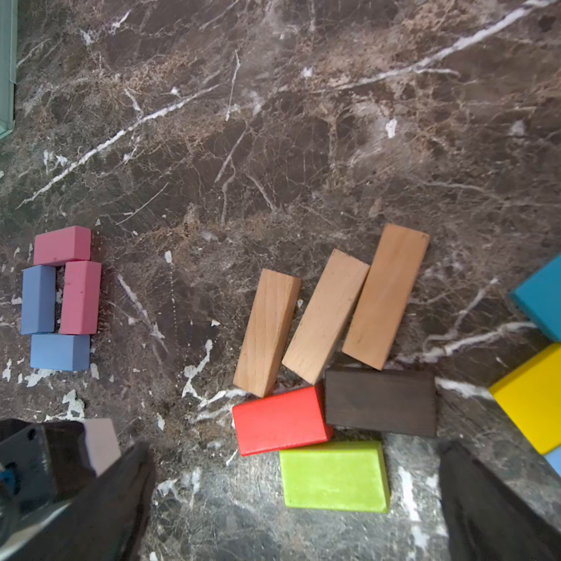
What's the straight-line gap from fingertip to the dark brown block near [373, 400]? About 9.2 cm from the dark brown block near [373, 400].
For alignment with the red block near [280, 421], what lateral step should the arm take? 1.0 cm left, approximately.
Relative to the gripper's current aim, how far over and up or down is the lime-green block near [333, 474]? Move 2.1 cm right and 8.4 cm down to align with the lime-green block near [333, 474].
How far is the pink block near [83, 271] beyond where the jaws currently end, along the gripper axis? It's 18.5 cm.
